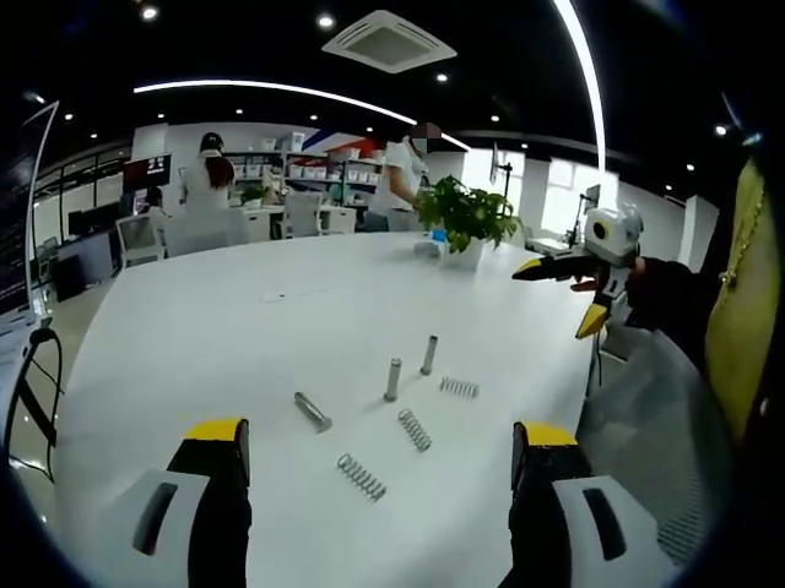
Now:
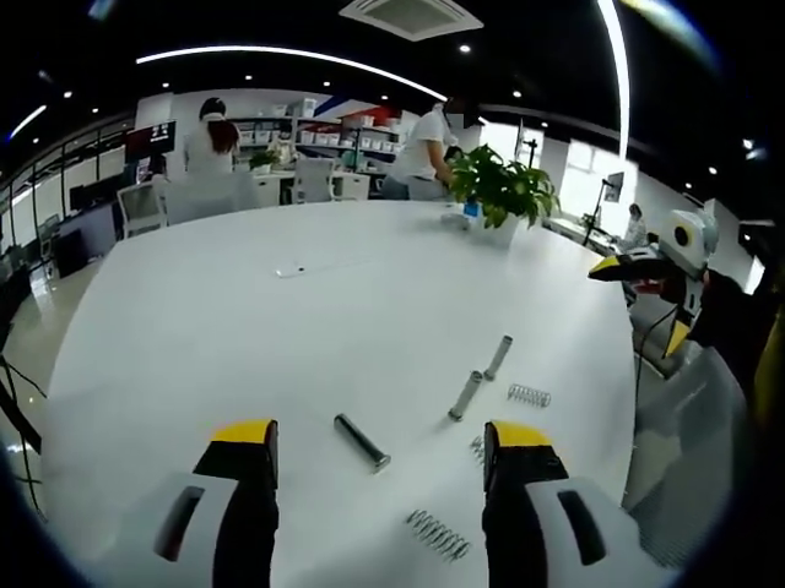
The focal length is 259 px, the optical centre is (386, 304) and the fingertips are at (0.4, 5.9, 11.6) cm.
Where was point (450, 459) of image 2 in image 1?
[381, 428]
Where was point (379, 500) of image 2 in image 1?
[321, 451]
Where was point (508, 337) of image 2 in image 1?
[434, 337]
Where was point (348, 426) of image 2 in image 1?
[304, 400]
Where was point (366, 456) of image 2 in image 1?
[314, 420]
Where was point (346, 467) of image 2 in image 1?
[299, 430]
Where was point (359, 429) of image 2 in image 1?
[311, 402]
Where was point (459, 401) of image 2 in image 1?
[389, 386]
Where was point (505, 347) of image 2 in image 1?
[433, 345]
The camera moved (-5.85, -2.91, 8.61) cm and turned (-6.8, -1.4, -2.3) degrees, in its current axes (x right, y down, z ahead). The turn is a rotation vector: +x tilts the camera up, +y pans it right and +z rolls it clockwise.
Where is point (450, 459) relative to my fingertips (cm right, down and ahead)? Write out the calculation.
Same point in image 1: (381, 428)
Lens distortion: too large to triangulate
Depth by eye ≈ 18.6 cm
Right of the camera ≈ 5.4 cm
Down from the camera ≈ 13.2 cm
From the fingertips = (right, down, depth) - fingertips = (5.4, 13.2, 18.6) - (0.4, 5.9, 11.6) = (5.0, 7.3, 7.0) cm
Would the fingertips close on that exact spot? no
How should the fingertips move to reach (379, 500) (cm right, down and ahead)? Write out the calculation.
Same point in image 1: (321, 451)
Lens distortion: too large to triangulate
Depth by eye ≈ 15.1 cm
Right of the camera ≈ -0.5 cm
Down from the camera ≈ 14.5 cm
From the fingertips = (right, down, depth) - fingertips = (-0.5, 14.5, 15.1) - (0.4, 5.9, 11.6) = (-0.9, 8.6, 3.5) cm
Would the fingertips close on that exact spot? no
